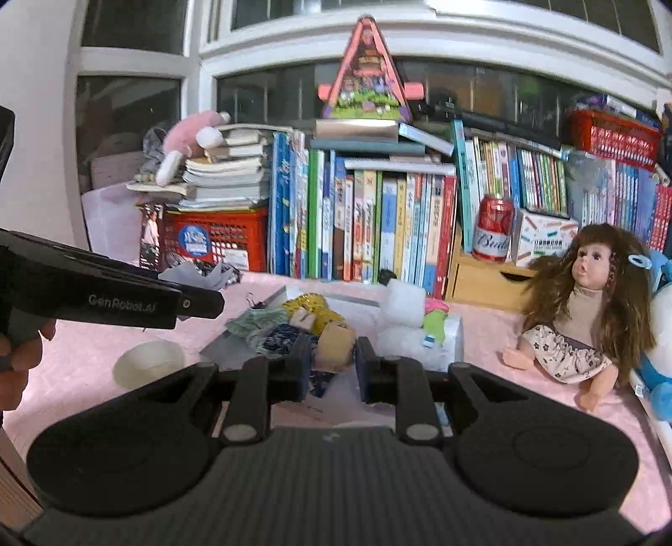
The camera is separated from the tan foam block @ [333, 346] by 13.5 centimetres.
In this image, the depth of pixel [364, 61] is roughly 55.5 centimetres.
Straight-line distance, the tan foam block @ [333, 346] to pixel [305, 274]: 53.0 centimetres.
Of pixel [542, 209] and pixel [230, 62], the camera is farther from pixel [230, 62].
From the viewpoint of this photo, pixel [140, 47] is 58.0 centimetres away.
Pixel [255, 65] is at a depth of 72.8 centimetres.
